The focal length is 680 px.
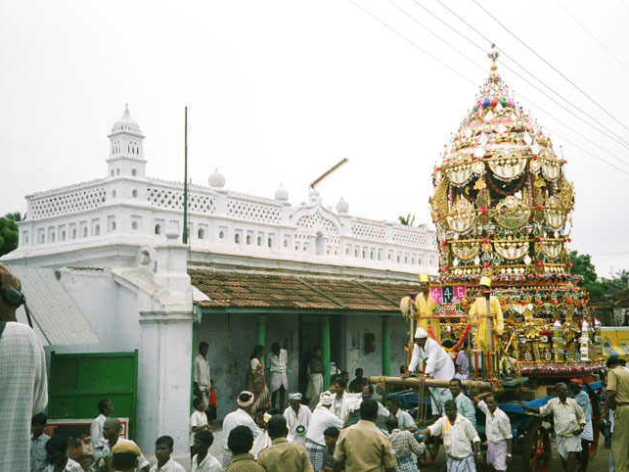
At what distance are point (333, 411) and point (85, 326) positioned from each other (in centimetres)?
469

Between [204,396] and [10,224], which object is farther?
[10,224]

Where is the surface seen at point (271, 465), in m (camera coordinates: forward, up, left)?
(5.52, -1.85, 0.35)

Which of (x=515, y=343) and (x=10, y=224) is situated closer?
(x=515, y=343)

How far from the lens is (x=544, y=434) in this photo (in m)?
9.89

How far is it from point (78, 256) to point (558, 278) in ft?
29.3

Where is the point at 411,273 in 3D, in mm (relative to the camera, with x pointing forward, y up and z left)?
(19819, -1096, -2820)

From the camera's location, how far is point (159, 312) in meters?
11.2

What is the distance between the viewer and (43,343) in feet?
33.9

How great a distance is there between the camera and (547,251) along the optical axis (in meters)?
12.5

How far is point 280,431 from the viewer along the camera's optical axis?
5812 millimetres

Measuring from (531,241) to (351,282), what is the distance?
5806 millimetres

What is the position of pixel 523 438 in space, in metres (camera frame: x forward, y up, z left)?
(9.63, -2.87, -2.97)

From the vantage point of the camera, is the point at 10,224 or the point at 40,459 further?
the point at 10,224

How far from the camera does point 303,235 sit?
16556 millimetres

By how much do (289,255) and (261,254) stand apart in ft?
3.25

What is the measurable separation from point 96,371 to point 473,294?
6.41 metres

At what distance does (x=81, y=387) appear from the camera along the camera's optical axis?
1071cm

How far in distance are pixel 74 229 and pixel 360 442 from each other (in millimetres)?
9366

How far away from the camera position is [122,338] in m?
12.1

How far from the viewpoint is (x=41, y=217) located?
14.2 metres

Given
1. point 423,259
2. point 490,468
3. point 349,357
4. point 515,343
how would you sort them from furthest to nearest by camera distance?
point 423,259, point 349,357, point 515,343, point 490,468

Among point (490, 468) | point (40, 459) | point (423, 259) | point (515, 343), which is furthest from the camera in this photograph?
point (423, 259)
